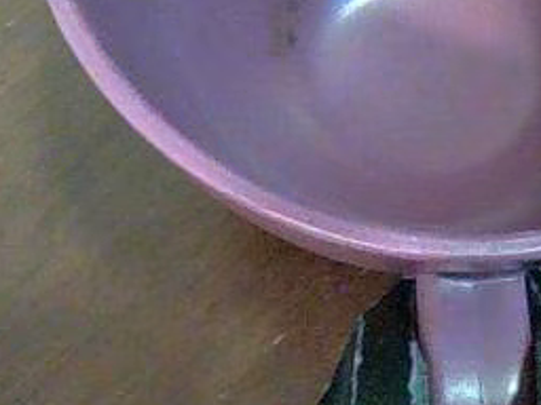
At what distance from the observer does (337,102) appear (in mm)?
159

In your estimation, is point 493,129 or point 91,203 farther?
point 91,203

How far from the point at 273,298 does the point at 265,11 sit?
0.186 ft

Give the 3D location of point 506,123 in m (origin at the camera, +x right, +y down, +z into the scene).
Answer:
(0.041, -0.014, 0.147)

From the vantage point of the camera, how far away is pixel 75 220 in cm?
18.7

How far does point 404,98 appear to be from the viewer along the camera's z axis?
0.158 meters

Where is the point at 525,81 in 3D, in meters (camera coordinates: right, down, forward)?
(0.045, -0.022, 0.149)

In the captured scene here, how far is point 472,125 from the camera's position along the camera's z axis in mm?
152

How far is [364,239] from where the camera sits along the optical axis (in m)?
0.078

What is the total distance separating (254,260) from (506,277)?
0.094 meters

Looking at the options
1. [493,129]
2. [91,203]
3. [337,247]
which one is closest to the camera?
[337,247]

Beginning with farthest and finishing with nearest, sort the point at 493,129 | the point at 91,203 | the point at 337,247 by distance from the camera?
the point at 91,203 > the point at 493,129 > the point at 337,247

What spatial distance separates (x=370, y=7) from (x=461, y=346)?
95mm

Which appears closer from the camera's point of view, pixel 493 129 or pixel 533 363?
pixel 533 363

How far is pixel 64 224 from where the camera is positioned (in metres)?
0.187

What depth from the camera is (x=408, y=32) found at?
16.3 centimetres

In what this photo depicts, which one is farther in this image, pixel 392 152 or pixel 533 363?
pixel 392 152

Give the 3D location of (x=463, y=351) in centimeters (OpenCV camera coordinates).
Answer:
(1.9, 1.5, 8.5)

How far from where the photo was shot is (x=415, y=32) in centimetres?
16.3

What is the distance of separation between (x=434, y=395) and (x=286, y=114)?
7.7 centimetres

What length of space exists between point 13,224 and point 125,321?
0.108 feet

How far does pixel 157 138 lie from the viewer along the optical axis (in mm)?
79
